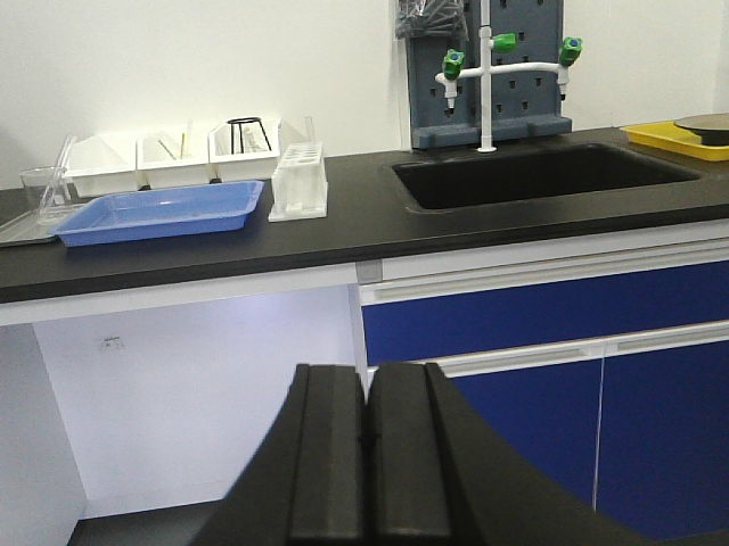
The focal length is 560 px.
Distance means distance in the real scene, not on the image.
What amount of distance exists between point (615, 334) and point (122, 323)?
96.8cm

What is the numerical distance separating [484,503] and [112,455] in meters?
1.45

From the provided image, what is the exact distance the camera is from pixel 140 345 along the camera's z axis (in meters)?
1.23

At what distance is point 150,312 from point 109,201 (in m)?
0.25

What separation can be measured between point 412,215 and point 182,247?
36.6 cm

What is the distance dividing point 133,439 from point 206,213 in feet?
1.96

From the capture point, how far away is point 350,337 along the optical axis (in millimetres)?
1281

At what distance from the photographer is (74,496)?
1.31 metres

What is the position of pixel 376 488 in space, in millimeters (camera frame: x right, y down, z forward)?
(2, 34, 82)

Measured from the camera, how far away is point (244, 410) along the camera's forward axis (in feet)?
4.31

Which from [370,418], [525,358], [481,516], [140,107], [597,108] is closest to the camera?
[481,516]

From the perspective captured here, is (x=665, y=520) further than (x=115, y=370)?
No

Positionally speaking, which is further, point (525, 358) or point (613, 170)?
point (613, 170)

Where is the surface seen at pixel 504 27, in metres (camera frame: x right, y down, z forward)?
(0.355, -0.570, 1.409)

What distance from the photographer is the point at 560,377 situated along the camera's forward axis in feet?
3.05

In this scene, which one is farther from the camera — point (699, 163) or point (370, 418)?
point (699, 163)

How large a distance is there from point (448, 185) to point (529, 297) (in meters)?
0.52

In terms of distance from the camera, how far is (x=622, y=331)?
0.92m

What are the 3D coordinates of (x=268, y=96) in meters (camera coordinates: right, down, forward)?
(-0.238, -0.410, 1.444)

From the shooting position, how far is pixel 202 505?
1.36 m

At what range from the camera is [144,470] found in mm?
1340

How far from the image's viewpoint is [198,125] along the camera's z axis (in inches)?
57.28

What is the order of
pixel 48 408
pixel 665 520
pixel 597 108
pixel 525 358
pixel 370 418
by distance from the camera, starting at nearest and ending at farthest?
1. pixel 370 418
2. pixel 525 358
3. pixel 665 520
4. pixel 48 408
5. pixel 597 108
